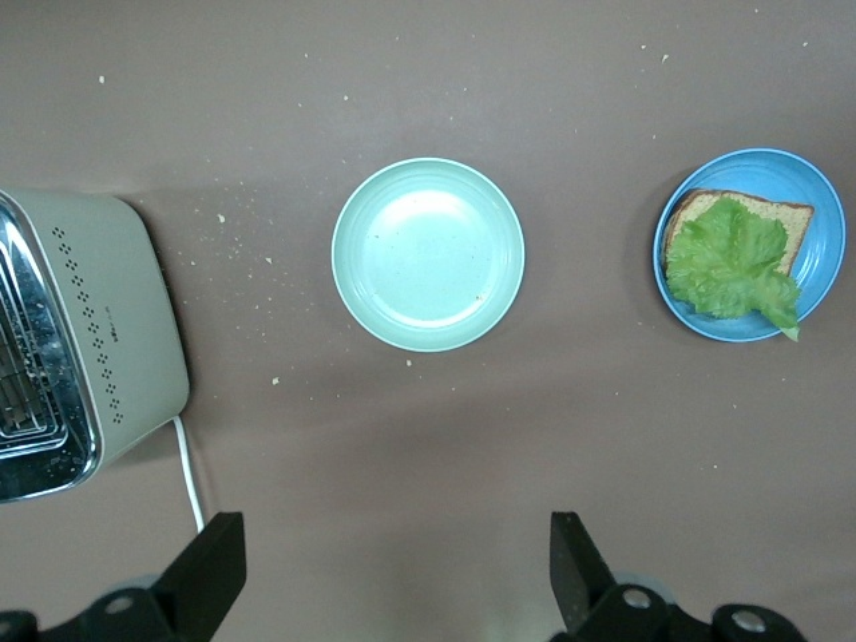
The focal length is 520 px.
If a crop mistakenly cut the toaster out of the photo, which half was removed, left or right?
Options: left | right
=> left
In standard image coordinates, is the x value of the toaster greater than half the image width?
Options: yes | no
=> no
